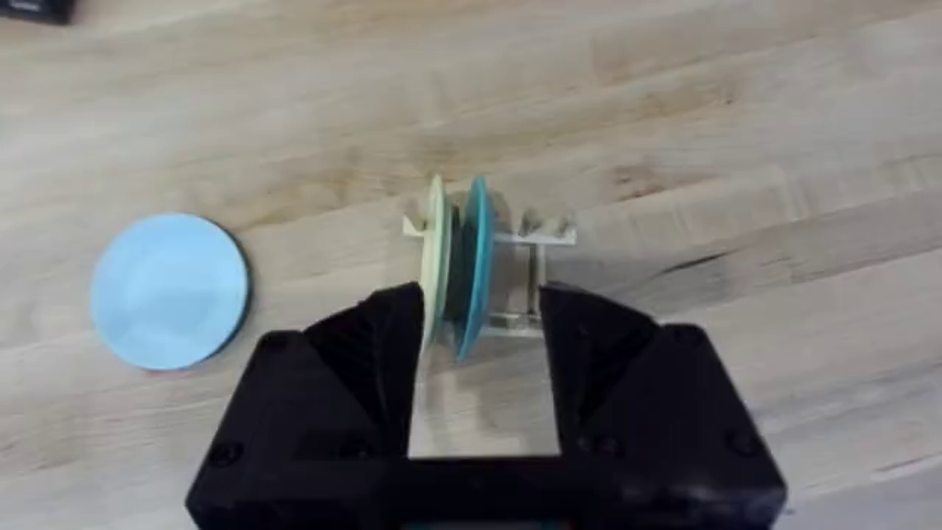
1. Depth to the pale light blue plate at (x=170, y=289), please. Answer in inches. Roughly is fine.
16 in
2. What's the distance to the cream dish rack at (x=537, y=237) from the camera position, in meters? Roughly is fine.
0.40 m
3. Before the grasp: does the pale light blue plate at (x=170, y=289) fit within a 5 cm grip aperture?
no
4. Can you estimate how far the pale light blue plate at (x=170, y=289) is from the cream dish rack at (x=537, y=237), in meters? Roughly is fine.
0.27 m
